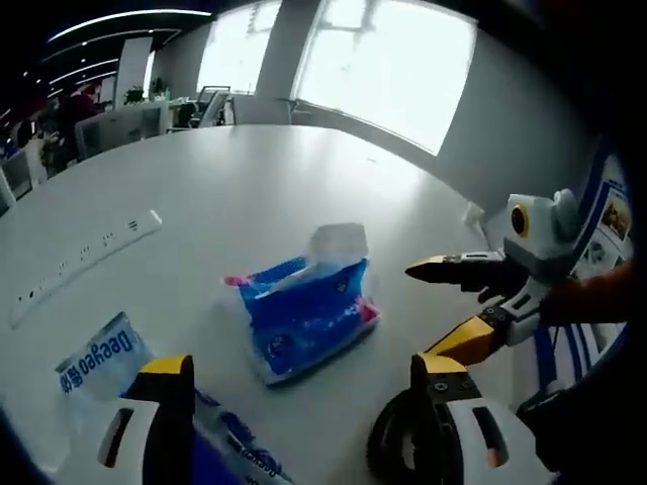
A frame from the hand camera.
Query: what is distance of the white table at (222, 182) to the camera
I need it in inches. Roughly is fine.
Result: 14 inches
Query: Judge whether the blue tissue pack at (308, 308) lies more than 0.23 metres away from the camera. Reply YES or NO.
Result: NO
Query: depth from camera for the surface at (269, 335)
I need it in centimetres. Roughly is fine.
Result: 15 centimetres
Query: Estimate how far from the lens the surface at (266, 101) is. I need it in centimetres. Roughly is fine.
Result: 113 centimetres
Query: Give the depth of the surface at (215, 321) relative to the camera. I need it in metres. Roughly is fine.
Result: 0.18 metres
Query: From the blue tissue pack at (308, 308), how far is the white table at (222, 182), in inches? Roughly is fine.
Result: 12 inches
